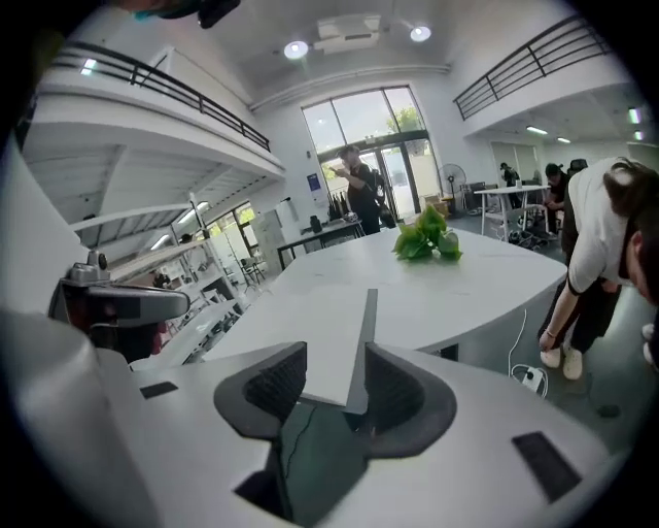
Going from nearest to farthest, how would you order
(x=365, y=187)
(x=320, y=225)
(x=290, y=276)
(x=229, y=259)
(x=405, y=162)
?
(x=290, y=276)
(x=365, y=187)
(x=320, y=225)
(x=405, y=162)
(x=229, y=259)

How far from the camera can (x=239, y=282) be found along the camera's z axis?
16.847ft

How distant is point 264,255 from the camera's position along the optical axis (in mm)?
4807

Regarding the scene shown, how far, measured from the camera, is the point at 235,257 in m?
4.919

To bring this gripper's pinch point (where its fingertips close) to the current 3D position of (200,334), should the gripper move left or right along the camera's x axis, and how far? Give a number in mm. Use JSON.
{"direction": "left", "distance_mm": 1329}

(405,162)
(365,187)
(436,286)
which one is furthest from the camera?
(405,162)

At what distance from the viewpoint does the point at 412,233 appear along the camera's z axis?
36.3cm

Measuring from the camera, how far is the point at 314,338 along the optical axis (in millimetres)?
233

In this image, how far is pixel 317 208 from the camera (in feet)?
14.944

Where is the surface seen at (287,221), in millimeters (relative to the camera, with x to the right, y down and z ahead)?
(-1370, -1326, 4451)

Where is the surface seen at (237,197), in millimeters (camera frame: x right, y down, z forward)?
(-3201, -2265, 4458)

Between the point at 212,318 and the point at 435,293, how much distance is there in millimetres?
2073

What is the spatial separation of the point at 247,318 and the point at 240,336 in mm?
78

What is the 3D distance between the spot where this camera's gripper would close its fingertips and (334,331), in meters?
0.140

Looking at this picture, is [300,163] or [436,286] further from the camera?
[300,163]

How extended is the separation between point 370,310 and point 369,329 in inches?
1.80

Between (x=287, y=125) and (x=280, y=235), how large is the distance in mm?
3522

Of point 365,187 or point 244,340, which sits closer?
point 244,340

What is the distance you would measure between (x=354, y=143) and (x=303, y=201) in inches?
94.72

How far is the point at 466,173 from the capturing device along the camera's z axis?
3.584 m

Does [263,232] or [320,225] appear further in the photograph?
[263,232]

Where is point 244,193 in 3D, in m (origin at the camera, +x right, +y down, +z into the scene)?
(-2.909, -2.359, 4.418)

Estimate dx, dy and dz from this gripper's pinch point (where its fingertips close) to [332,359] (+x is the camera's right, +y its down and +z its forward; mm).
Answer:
(5, 69, 79)

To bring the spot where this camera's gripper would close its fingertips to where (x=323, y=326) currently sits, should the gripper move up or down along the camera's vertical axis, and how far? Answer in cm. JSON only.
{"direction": "down", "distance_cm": 5.1}

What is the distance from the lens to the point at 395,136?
3.833 metres

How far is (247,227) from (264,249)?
119.4 centimetres

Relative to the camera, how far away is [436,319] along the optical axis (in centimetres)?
18.5
